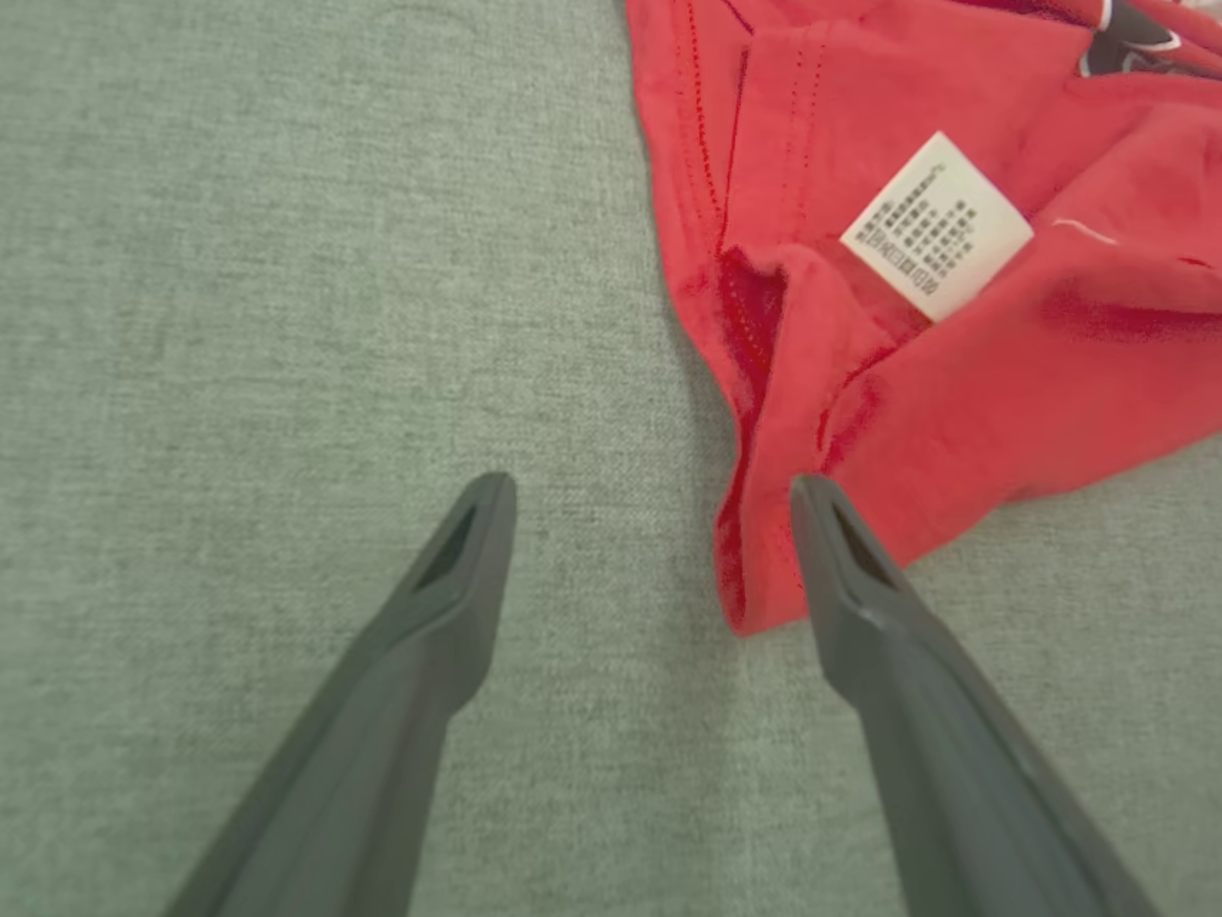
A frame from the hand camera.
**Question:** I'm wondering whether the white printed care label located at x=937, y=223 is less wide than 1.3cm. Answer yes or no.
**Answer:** no

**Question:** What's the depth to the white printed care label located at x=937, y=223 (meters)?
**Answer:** 0.133m

